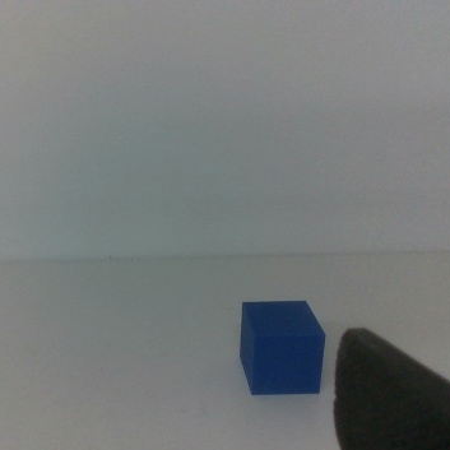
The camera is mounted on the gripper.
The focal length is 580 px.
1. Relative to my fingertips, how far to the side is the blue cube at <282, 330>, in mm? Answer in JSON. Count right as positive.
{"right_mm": 98}
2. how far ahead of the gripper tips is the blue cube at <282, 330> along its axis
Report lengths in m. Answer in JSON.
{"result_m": 0.263}
